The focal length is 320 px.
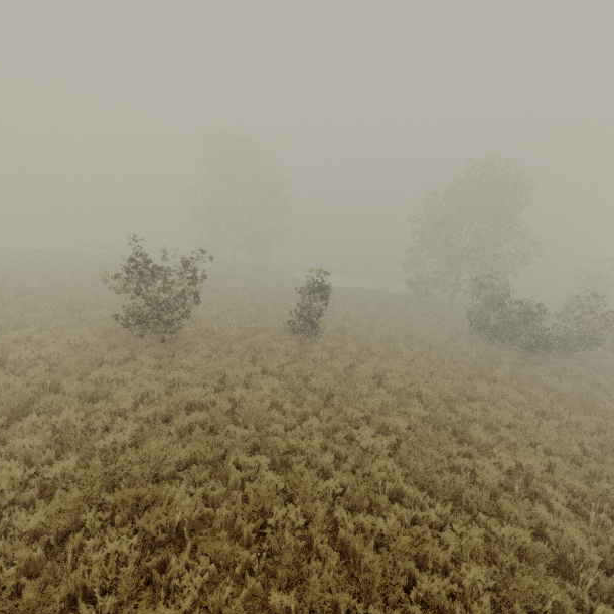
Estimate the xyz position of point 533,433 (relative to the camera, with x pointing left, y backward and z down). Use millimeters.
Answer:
(-6653, -9379, 3711)

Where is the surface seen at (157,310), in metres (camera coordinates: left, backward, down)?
(5.71, -12.32, 0.14)

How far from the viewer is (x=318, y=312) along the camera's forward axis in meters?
14.9

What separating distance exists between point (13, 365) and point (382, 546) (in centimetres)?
1052

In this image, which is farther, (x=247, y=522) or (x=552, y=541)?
(x=552, y=541)

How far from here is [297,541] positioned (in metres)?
4.93

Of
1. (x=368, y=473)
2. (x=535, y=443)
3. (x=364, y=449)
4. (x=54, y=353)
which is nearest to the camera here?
(x=368, y=473)

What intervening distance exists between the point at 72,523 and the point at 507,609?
20.9 feet

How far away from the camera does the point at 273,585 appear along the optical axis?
14.5 ft

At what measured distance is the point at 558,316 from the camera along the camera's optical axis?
1967 centimetres

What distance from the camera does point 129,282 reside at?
1039 centimetres

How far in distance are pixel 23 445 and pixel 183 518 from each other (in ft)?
12.4

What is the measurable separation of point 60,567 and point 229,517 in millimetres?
2298

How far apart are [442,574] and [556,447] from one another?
5.80 m

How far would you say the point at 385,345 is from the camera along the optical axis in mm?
16480

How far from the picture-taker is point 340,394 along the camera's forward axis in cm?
1018

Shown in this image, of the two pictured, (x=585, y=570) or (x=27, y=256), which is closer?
(x=585, y=570)

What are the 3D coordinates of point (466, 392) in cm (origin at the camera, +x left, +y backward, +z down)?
(-592, -1191, 317)

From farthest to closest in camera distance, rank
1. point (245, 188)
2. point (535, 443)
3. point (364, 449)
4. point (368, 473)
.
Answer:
point (245, 188) > point (535, 443) > point (364, 449) > point (368, 473)

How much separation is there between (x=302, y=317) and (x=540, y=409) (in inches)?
387

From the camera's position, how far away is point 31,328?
1113 centimetres

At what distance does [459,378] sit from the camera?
13.1 m

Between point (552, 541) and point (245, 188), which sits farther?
point (245, 188)
